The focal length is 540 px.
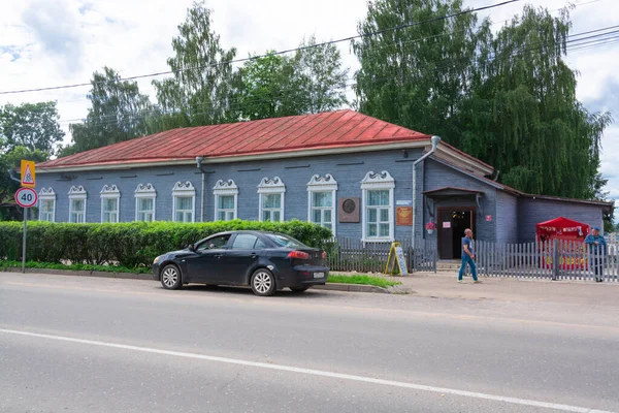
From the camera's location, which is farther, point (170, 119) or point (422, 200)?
point (170, 119)

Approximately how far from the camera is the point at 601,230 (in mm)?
22250

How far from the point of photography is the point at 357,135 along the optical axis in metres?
21.9

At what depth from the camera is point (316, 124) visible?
1000 inches

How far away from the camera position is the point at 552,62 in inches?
1204

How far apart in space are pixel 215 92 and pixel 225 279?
3439 cm

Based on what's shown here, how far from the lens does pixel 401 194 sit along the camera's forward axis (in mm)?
20625

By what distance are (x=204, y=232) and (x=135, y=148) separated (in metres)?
14.4

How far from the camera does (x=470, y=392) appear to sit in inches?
194

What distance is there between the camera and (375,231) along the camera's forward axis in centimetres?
2141

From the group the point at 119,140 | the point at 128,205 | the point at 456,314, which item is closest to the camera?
the point at 456,314

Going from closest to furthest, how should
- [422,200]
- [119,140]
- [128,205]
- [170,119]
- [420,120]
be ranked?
[422,200] < [128,205] < [420,120] < [170,119] < [119,140]

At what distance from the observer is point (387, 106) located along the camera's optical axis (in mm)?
32719

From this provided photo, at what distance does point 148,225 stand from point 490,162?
22091mm

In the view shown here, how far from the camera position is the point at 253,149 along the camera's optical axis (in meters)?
23.8

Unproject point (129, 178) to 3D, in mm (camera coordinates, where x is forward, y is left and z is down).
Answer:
(27453, 9109, -1436)

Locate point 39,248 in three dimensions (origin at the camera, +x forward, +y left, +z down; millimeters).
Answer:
(19844, 9867, 1528)

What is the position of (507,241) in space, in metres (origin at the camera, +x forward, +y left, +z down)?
(21.25, -7.74, 1.35)

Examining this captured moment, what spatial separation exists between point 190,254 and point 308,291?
307 centimetres

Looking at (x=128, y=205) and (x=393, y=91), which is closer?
(x=128, y=205)

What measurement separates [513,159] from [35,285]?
26.1 meters

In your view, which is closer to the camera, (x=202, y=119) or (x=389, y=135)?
(x=389, y=135)

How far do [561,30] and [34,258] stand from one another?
28826 mm
